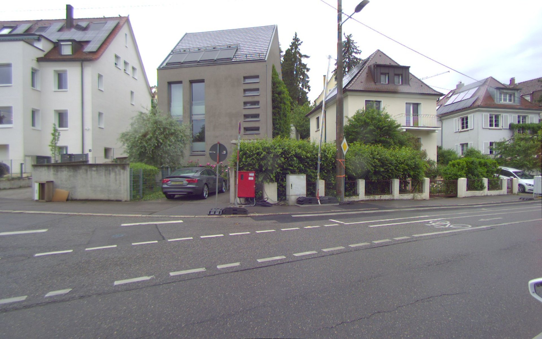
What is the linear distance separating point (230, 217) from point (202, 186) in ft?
14.5

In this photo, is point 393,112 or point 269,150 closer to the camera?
point 269,150

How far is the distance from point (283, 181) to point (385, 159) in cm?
617

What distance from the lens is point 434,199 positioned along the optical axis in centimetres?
1449

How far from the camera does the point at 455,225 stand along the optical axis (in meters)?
7.83

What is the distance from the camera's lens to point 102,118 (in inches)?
920

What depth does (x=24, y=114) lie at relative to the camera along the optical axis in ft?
68.0

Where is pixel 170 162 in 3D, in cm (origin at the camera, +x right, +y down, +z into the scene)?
(-571, -48, 1554)

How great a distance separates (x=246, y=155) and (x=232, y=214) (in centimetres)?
334

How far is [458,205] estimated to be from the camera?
12227 millimetres

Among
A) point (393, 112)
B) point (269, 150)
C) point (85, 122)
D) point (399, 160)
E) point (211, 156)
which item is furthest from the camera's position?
point (393, 112)

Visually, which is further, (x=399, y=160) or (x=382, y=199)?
(x=399, y=160)

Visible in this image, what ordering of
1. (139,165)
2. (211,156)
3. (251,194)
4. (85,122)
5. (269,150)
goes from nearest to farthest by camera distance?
(211,156) < (251,194) < (269,150) < (139,165) < (85,122)

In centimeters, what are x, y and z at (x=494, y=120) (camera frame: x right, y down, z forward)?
(2657, -588, 3337)

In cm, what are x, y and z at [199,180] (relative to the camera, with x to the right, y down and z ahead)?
(-325, 38, 1220)

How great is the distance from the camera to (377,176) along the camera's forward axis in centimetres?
1417

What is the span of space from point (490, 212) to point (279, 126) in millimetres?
14084

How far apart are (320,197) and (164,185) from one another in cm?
659

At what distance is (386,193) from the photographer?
47.2 feet

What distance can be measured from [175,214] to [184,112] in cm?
1229

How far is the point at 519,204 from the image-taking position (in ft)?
43.0

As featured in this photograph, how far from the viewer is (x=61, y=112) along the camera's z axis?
80.3ft
